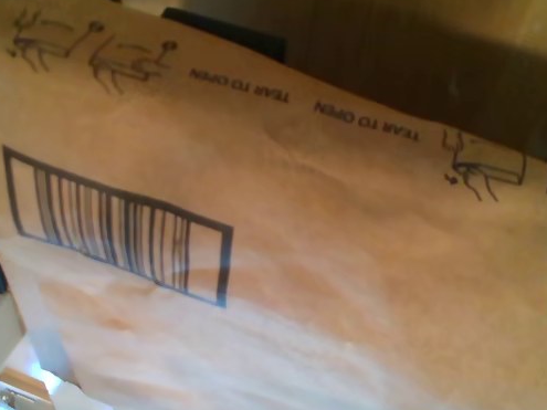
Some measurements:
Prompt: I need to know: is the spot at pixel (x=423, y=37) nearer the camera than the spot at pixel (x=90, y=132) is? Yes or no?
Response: No

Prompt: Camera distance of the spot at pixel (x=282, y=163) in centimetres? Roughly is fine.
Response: 17 centimetres

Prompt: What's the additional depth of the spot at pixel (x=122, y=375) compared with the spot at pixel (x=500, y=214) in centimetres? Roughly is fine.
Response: 16 centimetres

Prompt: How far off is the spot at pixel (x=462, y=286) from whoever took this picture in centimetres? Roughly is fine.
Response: 17 centimetres

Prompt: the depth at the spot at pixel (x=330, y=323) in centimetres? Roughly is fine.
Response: 19 centimetres

